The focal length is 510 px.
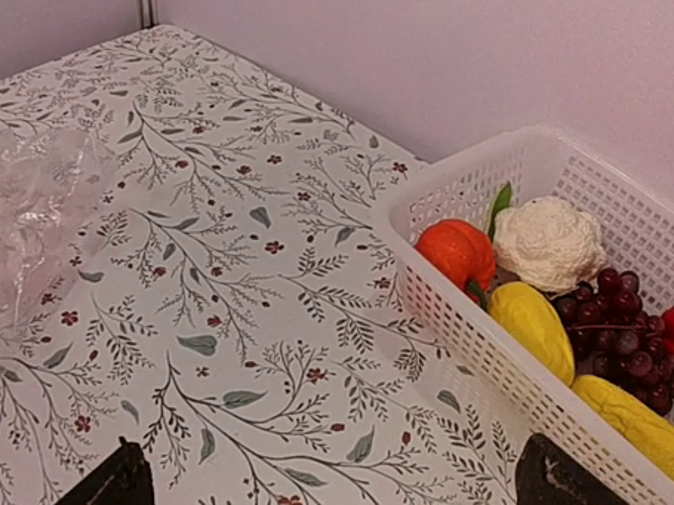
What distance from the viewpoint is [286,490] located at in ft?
1.035

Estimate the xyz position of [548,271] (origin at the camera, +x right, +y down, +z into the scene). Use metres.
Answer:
(0.173, 0.018, 0.390)

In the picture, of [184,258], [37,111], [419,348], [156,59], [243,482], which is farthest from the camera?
[156,59]

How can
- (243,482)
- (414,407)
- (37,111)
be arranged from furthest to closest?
(37,111)
(414,407)
(243,482)

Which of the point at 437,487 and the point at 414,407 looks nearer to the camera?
the point at 437,487

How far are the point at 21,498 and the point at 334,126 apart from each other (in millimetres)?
536

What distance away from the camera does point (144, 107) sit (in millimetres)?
639

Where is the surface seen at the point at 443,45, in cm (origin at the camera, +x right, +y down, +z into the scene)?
(11.9, -22.6, 51.4)

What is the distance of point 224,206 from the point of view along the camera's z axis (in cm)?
50.9

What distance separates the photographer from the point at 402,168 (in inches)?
22.81

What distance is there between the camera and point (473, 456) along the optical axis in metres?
0.342

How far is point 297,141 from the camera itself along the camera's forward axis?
0.604 metres

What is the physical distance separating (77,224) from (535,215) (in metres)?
0.441

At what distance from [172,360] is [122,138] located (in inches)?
13.28

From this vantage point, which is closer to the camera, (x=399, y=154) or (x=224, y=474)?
(x=224, y=474)

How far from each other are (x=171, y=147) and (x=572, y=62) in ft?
1.501

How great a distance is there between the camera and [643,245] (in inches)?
16.91

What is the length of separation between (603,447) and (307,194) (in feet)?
1.258

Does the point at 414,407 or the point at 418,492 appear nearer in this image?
the point at 418,492

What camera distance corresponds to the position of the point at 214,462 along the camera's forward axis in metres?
0.325

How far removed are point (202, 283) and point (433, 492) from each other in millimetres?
260

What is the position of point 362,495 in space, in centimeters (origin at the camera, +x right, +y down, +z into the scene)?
(1.8, 16.6, 31.8)

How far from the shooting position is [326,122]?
0.640 m
